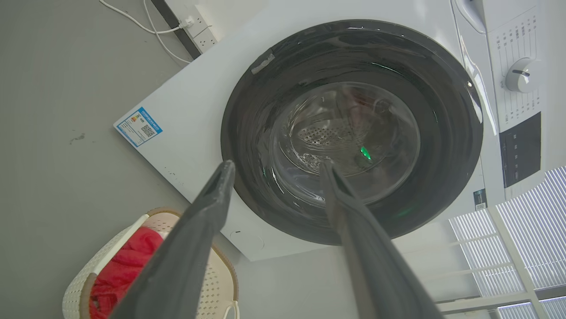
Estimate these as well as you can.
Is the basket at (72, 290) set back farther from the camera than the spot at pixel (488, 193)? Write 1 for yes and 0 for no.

0

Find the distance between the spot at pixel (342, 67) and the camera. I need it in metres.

0.360 m

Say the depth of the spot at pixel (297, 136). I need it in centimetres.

49.6 cm

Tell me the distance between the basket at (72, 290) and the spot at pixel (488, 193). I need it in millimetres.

853 mm

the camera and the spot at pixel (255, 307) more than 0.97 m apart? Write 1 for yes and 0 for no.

0

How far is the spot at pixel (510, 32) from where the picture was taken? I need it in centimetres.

31.8 cm

